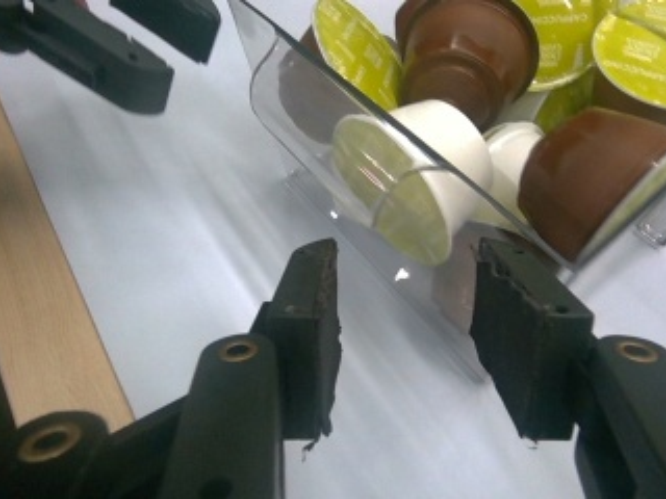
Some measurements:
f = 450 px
I need to know which is nearer the camera, the point at (x=219, y=248) or the point at (x=354, y=123). The point at (x=354, y=123), it seems.
Give me the depth of the point at (x=200, y=273). In millimetres, please. I'd say 209 millimetres.
How far is the point at (x=344, y=279) from the point at (x=598, y=412) in millimetres? Best guess: 140 millimetres.
Would you say the point at (x=598, y=412) sits under 100 millimetres away from the camera? (yes/no) yes
Work out how far the point at (x=155, y=98) is from the camera's viewpoint. In millimetres, please. Estimated at 162 millimetres.
